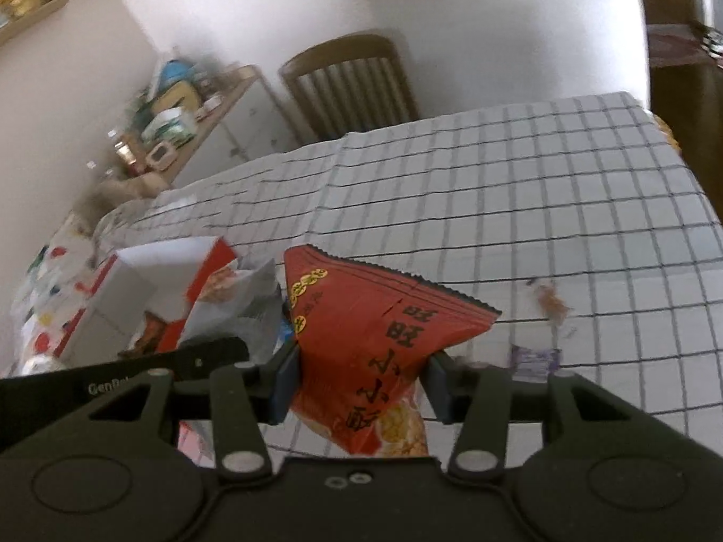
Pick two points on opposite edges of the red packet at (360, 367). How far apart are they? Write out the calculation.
Physical size ≈ 5.9 cm
Edge pixels: (333, 439), (397, 270)
Size in the image = √((397 − 333)² + (439 − 270)²) = 181 px
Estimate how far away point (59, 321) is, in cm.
56.0
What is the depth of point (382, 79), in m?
1.123
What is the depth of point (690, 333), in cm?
24.1
